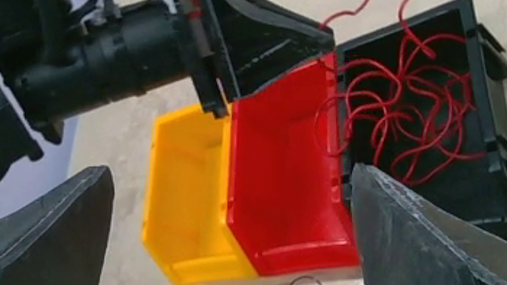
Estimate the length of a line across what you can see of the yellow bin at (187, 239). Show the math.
Actual size ≈ 18.1 cm
Opposite edges: (175, 112), (203, 282)
Size in pixels = sqrt((203 - 175)^2 + (282 - 112)^2) = 172 px
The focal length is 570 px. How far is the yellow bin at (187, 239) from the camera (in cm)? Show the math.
Depth = focal length * actual size / size in pixels = 570 * 18.1 / 172 = 60.0 cm
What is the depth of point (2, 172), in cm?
33.1
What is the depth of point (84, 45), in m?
0.342
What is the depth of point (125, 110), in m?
0.844
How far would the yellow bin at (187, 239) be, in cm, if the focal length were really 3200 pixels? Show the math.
Depth = focal length * actual size / size in pixels = 3200 * 18.1 / 172 = 336.7 cm
